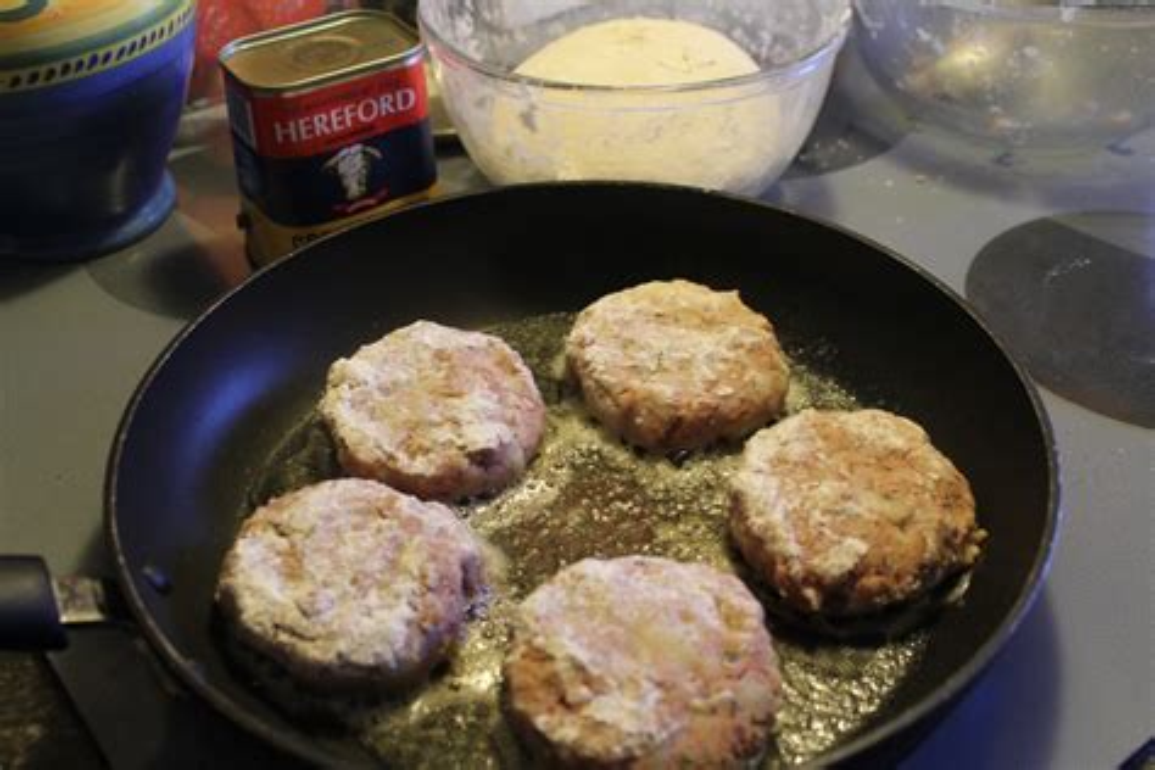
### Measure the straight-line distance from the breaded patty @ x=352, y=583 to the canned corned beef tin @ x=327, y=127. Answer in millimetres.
around 187 millimetres

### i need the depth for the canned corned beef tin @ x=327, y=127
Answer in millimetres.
around 621 millimetres

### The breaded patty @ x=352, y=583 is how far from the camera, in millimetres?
around 512 millimetres

